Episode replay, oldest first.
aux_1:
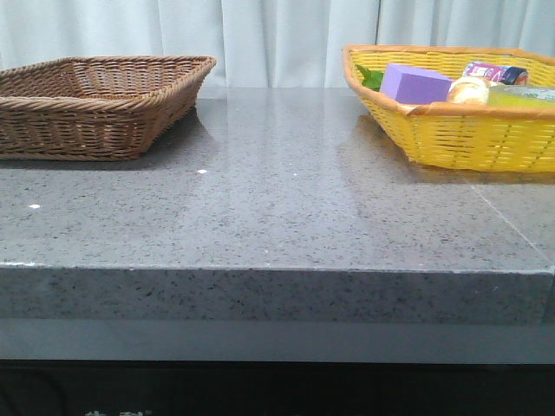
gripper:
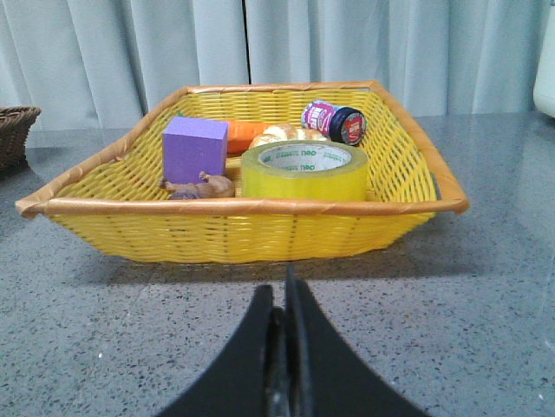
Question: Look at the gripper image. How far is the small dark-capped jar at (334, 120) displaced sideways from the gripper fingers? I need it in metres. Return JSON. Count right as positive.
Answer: {"right_m": 0.067}

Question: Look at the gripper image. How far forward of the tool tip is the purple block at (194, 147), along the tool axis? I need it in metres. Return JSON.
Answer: {"estimate_m": 0.319}

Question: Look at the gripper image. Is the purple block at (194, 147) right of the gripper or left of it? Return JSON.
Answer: {"estimate": "left"}

